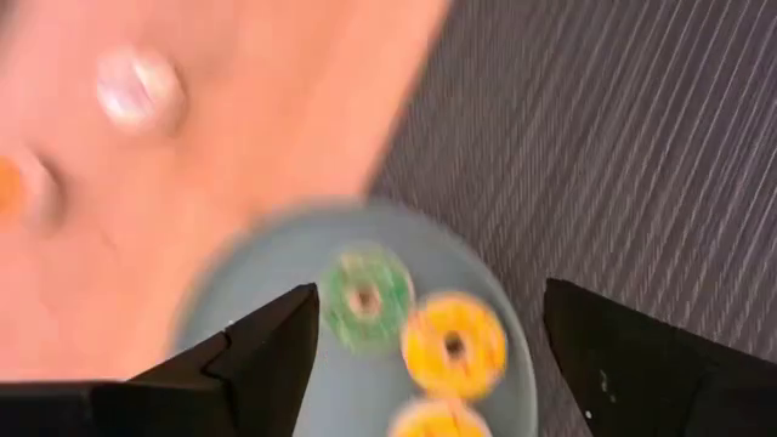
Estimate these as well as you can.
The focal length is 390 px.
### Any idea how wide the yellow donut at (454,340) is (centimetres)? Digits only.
5.0

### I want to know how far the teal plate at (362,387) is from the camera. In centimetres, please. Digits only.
21.3

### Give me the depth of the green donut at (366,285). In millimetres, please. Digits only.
203

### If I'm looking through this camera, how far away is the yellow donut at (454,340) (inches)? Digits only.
7.5

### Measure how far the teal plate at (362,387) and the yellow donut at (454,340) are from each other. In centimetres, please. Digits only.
6.1

